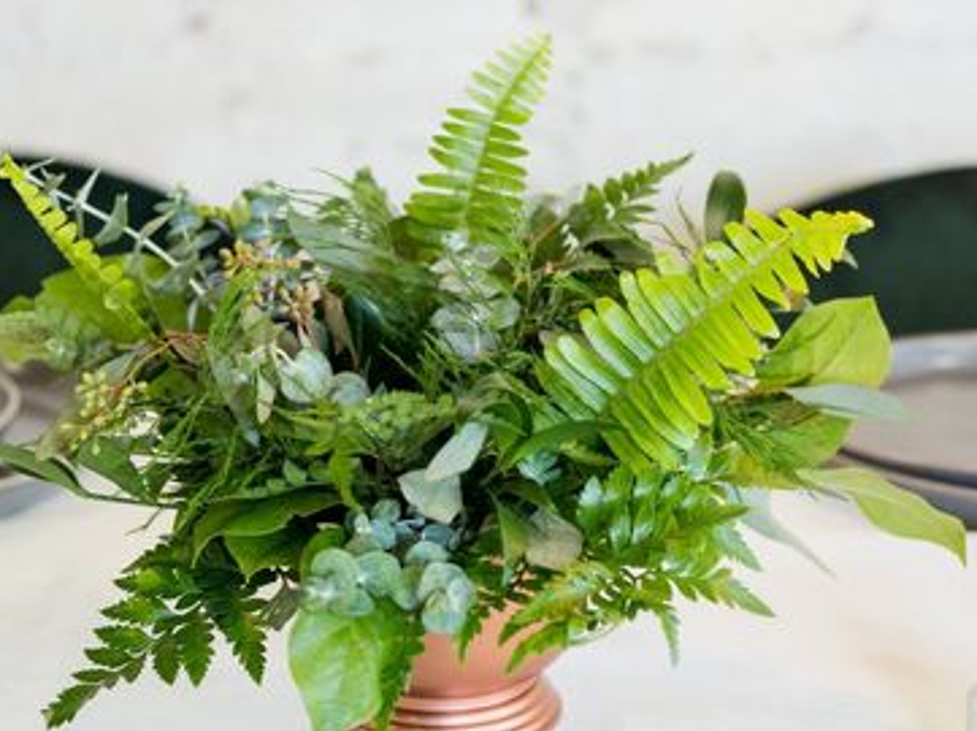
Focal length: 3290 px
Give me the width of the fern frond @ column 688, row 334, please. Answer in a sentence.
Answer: From the image, the width of the fern frond @ column 688, row 334 is estimated at 6 cm.
